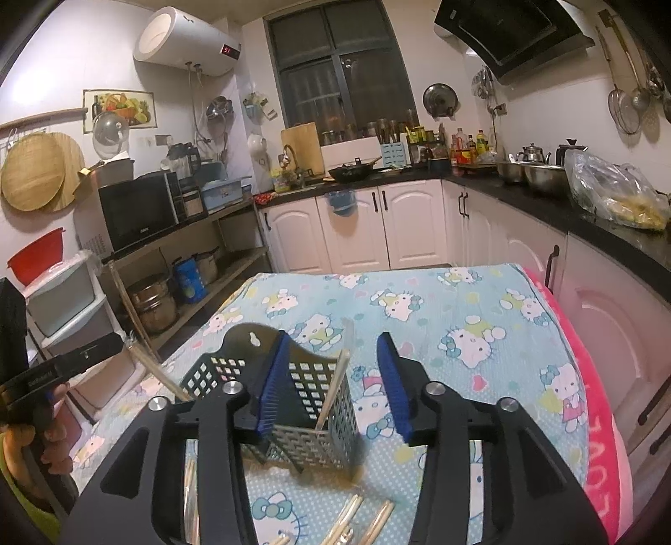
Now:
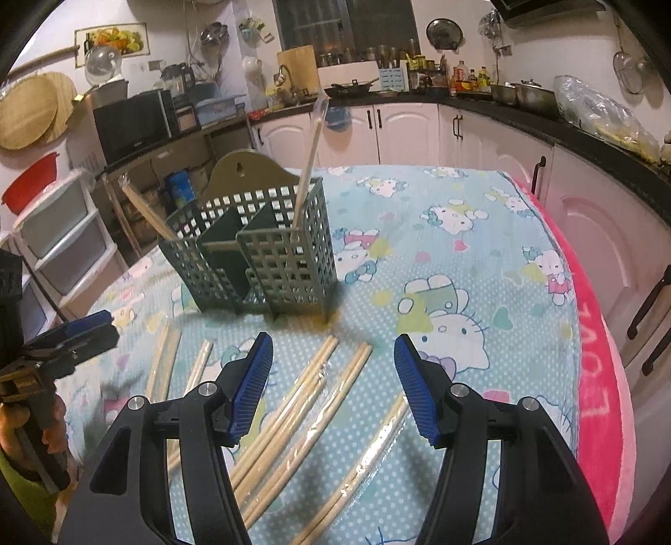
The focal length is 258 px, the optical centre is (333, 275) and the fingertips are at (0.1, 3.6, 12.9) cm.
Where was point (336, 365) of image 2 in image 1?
[361, 520]
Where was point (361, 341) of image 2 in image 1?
[384, 499]
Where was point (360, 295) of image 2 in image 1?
[381, 452]
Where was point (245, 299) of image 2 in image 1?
[270, 457]
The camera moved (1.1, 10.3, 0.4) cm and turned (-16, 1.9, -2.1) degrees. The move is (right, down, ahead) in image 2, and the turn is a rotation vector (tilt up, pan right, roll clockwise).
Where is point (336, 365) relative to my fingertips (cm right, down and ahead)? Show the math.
Same point in image 1: (361, 520)
Lens distortion: too large to triangulate
Depth by eye ≈ 21.3 cm
Right of the camera ≈ 0.2 cm
Down from the camera ≈ 7.7 cm
From the fingertips = (right, down, depth) - fingertips = (0.2, 7.7, 21.3) - (0.1, 3.6, 12.9) = (0.1, 4.1, 8.4) cm
Is that point where the fingertips would close? no
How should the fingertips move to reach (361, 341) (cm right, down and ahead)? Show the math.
Same point in image 1: (384, 499)
Lens distortion: too large to triangulate
Depth by eye ≈ 22.8 cm
Right of the camera ≈ 2.6 cm
Down from the camera ≈ 6.0 cm
From the fingertips = (right, down, depth) - fingertips = (2.6, 6.0, 22.8) - (0.1, 3.6, 12.9) = (2.5, 2.4, 9.9) cm
Is that point where the fingertips would close? no
